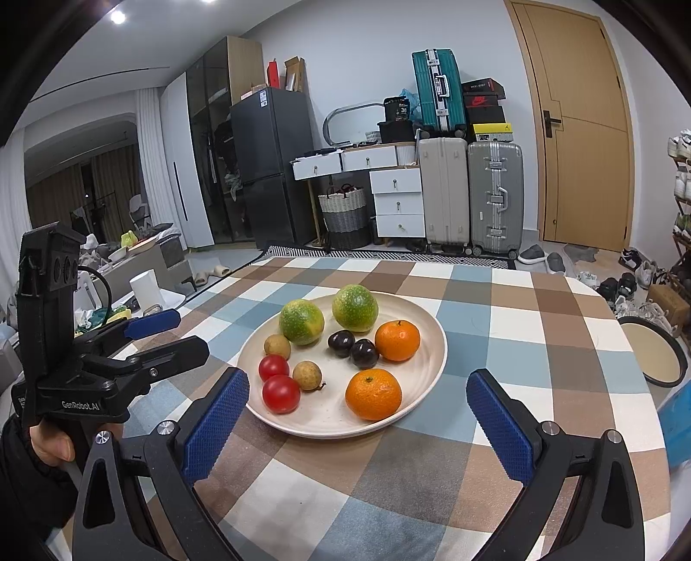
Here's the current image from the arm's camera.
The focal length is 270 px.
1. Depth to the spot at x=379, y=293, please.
316 millimeters
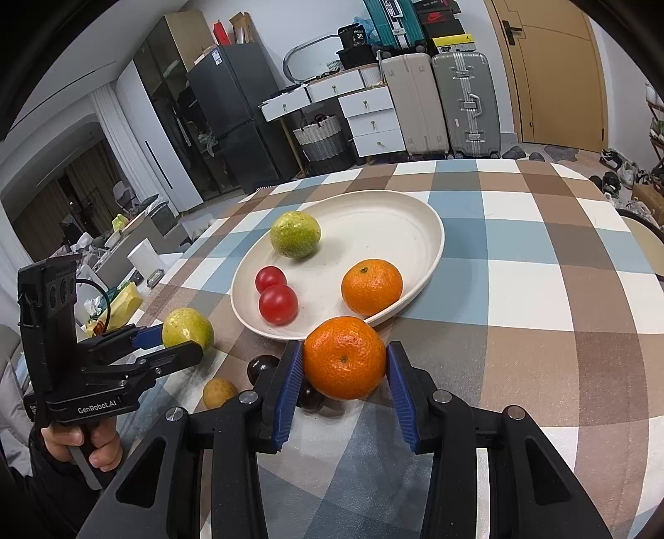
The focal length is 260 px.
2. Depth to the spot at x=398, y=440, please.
118 millimeters
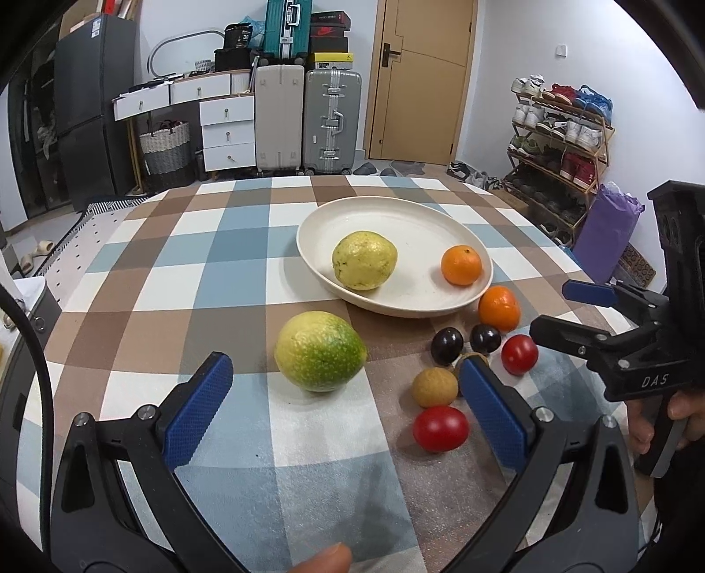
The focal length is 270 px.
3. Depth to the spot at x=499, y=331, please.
207 millimeters
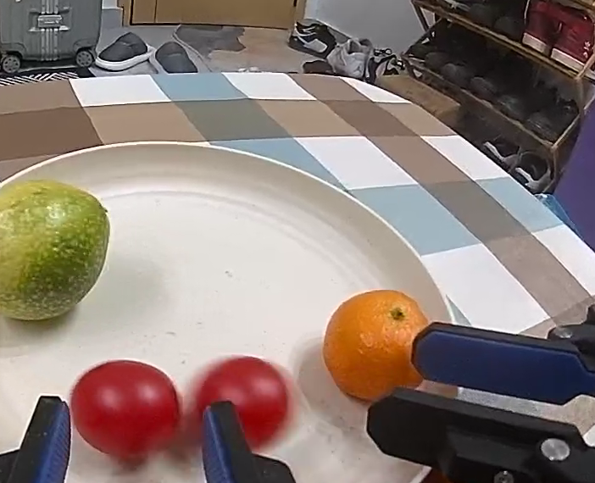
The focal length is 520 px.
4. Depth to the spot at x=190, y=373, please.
200 millimeters
